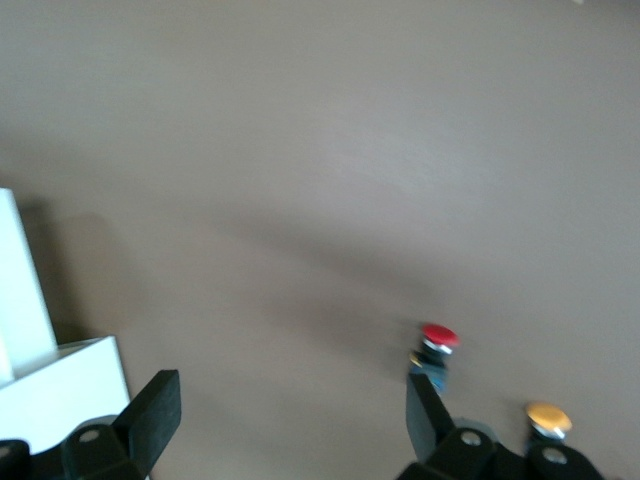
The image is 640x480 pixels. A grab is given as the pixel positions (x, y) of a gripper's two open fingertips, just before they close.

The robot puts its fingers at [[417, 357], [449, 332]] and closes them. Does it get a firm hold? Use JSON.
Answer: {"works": false, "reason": "too_narrow"}

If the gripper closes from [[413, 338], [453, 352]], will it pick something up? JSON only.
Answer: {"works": true}

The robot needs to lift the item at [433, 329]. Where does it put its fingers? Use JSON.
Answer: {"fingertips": [[408, 341], [455, 355]]}

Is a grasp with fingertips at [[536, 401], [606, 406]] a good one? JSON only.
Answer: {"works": false, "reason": "slips"}

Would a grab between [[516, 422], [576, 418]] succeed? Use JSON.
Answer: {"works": true}

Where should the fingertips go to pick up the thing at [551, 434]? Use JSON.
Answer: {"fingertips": [[531, 394], [553, 440]]}

